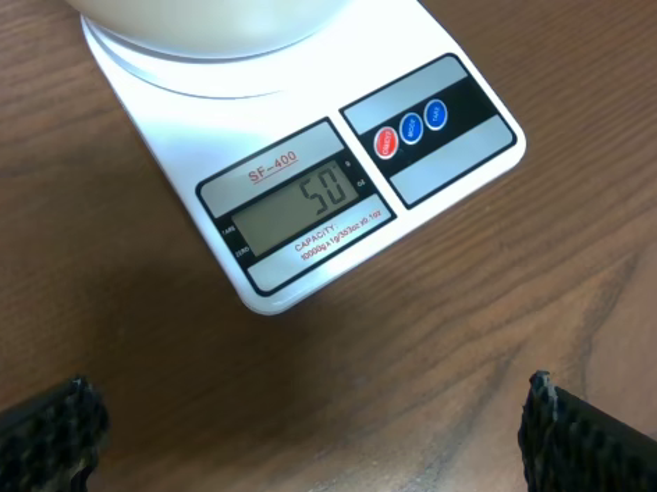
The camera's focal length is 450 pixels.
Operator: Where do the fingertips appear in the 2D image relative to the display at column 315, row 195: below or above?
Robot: below
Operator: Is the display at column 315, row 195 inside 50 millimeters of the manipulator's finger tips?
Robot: no
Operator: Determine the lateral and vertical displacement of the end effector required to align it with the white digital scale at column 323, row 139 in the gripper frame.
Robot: 4 millimeters to the right, 29 millimeters up
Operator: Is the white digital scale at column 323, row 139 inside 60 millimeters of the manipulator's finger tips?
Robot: no
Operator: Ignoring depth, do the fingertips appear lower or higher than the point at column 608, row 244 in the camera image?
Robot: lower
